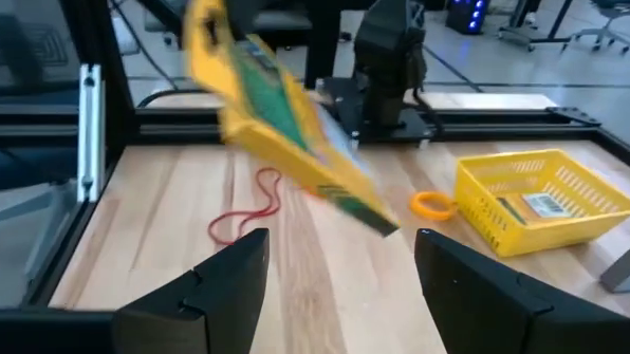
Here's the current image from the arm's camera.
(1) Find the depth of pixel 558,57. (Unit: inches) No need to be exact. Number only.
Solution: 159
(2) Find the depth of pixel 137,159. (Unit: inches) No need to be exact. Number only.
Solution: 17
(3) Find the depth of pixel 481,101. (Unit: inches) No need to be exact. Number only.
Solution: 26
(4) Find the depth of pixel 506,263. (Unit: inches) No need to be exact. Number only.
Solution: 14
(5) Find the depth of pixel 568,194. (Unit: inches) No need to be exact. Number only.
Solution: 16
